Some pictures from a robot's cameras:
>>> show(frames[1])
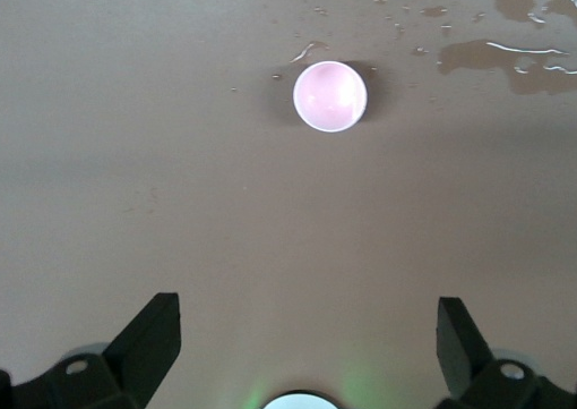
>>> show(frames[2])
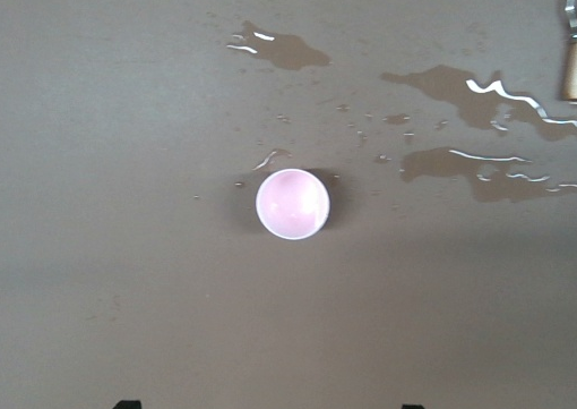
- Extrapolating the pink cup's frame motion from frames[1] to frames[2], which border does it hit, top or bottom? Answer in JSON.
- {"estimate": "bottom"}
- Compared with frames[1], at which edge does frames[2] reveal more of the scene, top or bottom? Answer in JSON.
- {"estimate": "top"}
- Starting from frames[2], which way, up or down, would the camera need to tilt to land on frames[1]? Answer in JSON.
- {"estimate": "down"}
